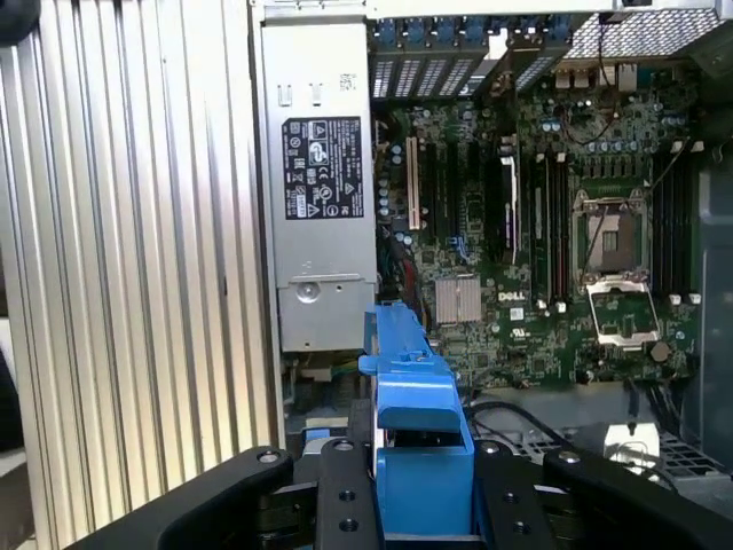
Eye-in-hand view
Let me know the depth of the motherboard located at [538, 252].
Options: 71 centimetres | 45 centimetres | 112 centimetres
=> 45 centimetres
What's the depth of the blue bracket located at [419, 424] in this frame?
Options: 5 centimetres | 11 centimetres
=> 11 centimetres
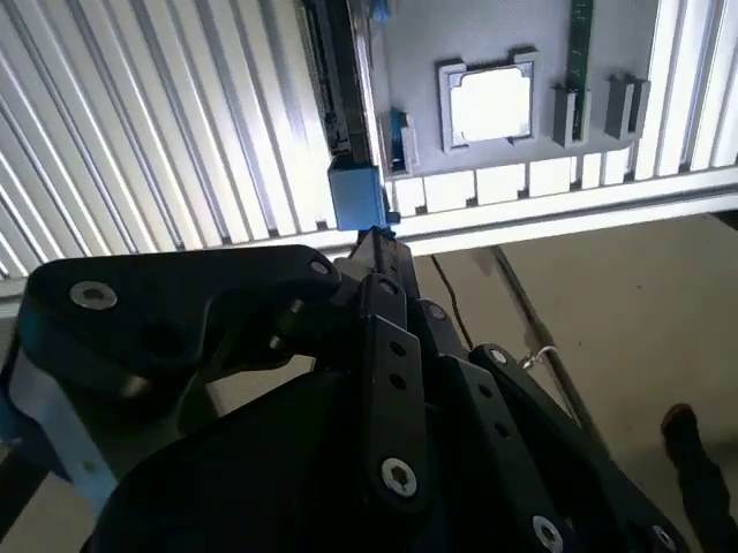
Let me know the depth of the disk located at [340, 92].
Options: 8 centimetres | 72 centimetres | 17 centimetres | 35 centimetres
=> 17 centimetres
What's the depth of the small square silver chip located at [490, 105] in this frame?
Options: 49 centimetres | 18 centimetres | 30 centimetres
=> 30 centimetres
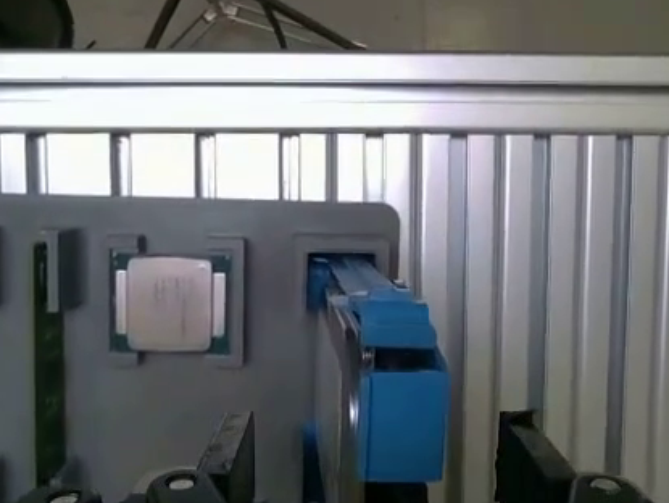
Let me know the depth of the green memory stick located at [47, 360].
Options: 28 centimetres | 49 centimetres
=> 28 centimetres
What's the depth of the surface at [147, 223] in this frame?
Options: 29 centimetres | 8 centimetres | 15 centimetres
=> 29 centimetres
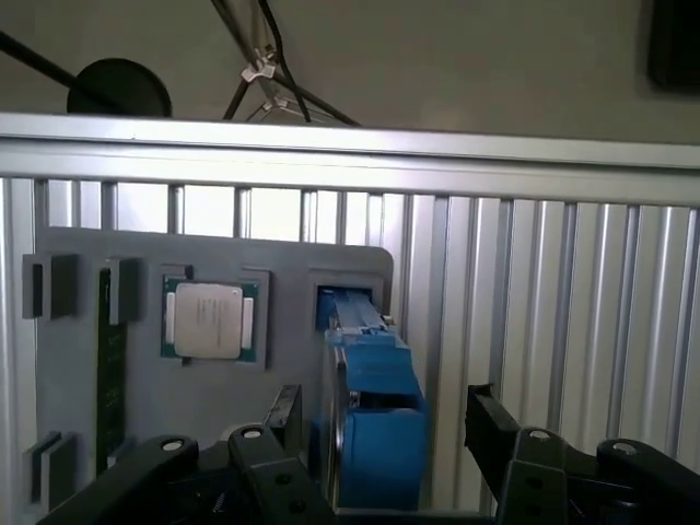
Let me know the depth of the square silver chip located at [208, 322].
Options: 24 centimetres | 48 centimetres
=> 24 centimetres
What's the depth of the blue bracket located at [378, 436] in this frame?
Options: 2 centimetres | 11 centimetres | 5 centimetres
=> 11 centimetres
